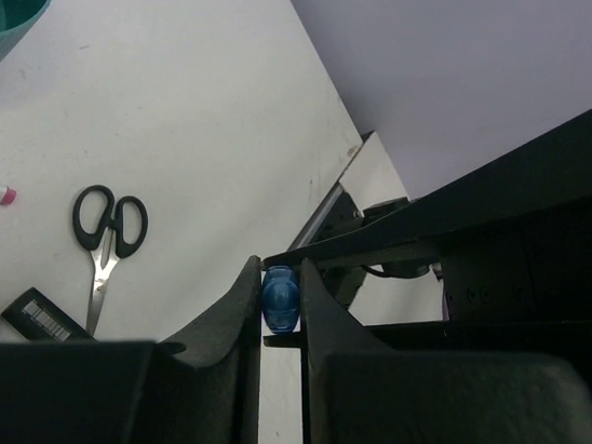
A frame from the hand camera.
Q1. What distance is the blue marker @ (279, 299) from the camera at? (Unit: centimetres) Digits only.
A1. 12.9

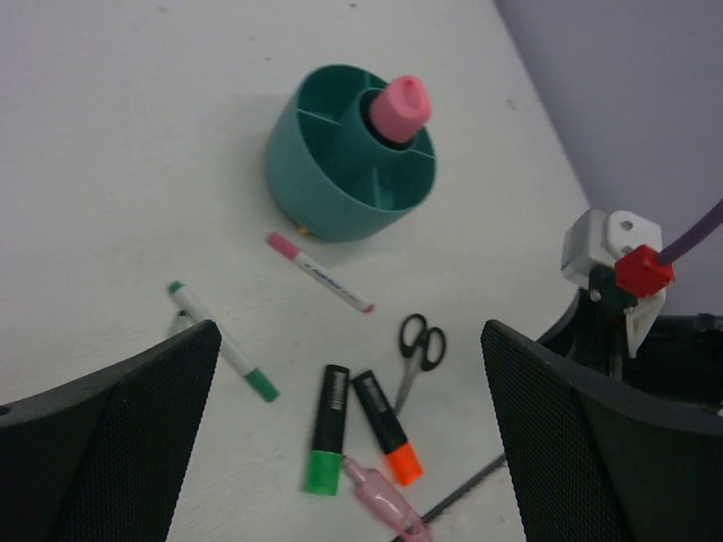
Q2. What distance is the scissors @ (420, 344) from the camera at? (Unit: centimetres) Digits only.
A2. 46.2

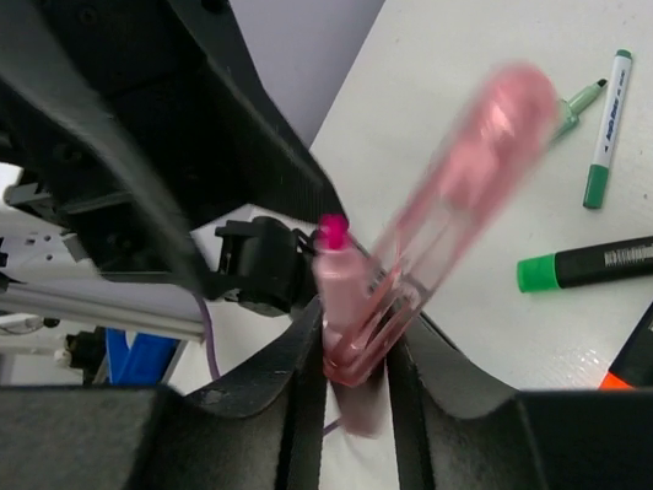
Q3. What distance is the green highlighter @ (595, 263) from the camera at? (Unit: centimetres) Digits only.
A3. 30.9

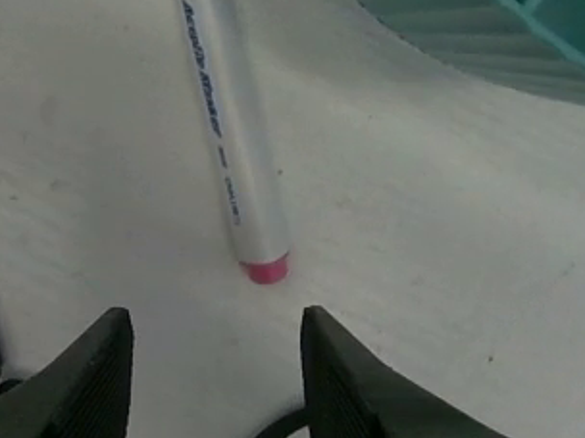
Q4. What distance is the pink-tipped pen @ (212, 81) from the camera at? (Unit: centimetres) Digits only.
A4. 18.2

